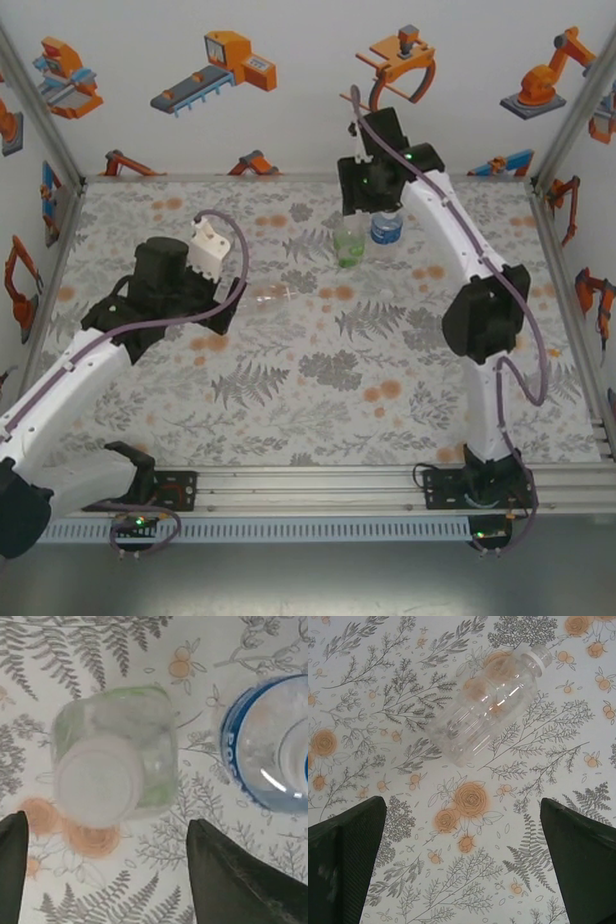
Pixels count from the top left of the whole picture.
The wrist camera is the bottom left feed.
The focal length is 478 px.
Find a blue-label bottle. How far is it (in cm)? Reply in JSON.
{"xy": [293, 744], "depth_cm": 17.2}
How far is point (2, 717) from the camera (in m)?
0.335
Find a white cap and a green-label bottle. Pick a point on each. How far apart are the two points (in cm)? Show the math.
White cap: at (101, 782), depth ≈ 17.0 cm
Green-label bottle: at (116, 752), depth ≈ 16.9 cm
Gap across the image ≈ 1.2 cm
Depth gap = 17.0 - 16.9 = 0.1 cm
Total distance = √(gap across the image² + depth gap²) = √(1.2² + 0.1²) = 1.2 cm
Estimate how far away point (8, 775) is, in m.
0.343
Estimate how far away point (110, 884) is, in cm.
35.0
